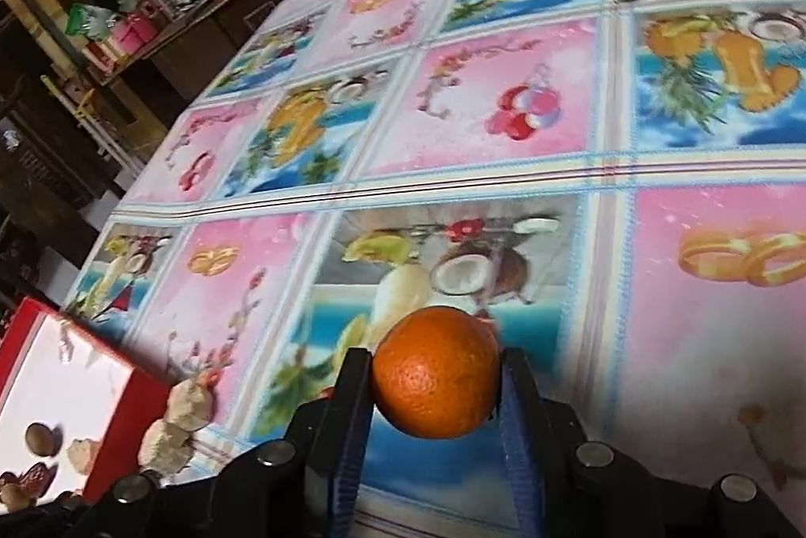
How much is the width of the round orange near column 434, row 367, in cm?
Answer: roughly 2.9 cm
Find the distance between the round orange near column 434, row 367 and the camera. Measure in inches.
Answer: roughly 4.1 in
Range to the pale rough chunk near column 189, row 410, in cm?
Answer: roughly 19.5 cm
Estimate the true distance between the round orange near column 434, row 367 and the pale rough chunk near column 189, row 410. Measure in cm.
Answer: roughly 15.3 cm
